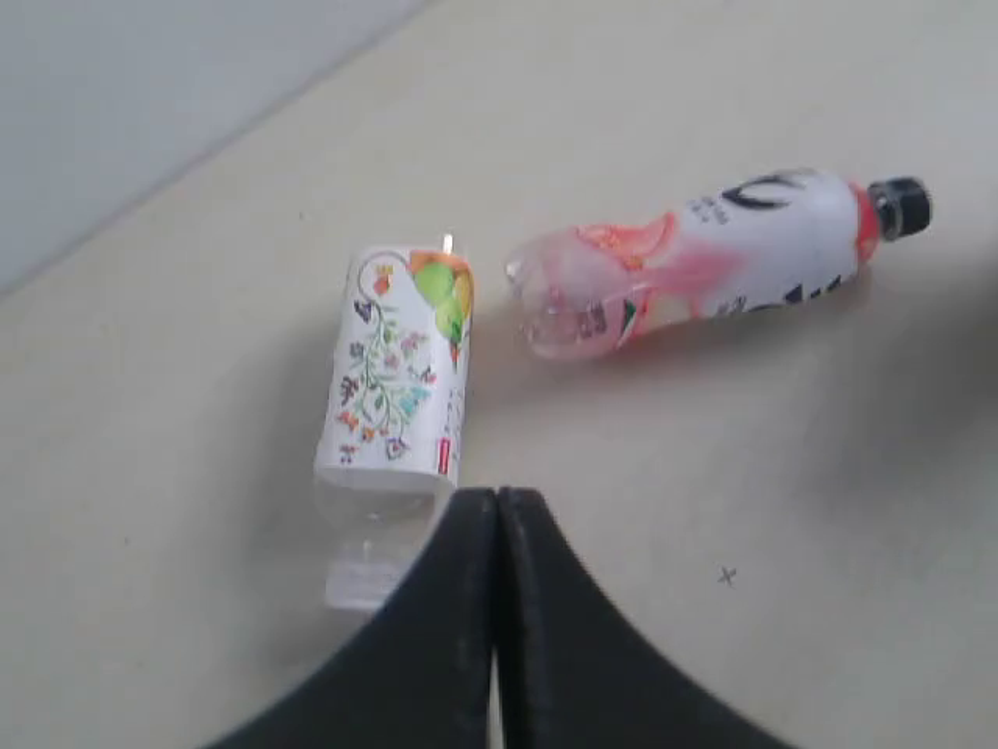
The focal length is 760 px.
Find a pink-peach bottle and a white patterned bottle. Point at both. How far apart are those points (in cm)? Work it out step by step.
Pink-peach bottle: pixel (702, 266), depth ~ 35.7 cm
White patterned bottle: pixel (396, 387), depth ~ 34.1 cm
Gap in the image plane ~ 15.1 cm
Depth gap = 35.7 - 34.1 = 1.6 cm
Straight-line distance = sqrt(gap in the image plane**2 + depth gap**2) = sqrt(15.1**2 + 1.6**2) = 15.2 cm
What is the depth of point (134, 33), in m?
0.39
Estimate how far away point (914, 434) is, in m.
0.38
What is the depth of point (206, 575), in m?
0.38
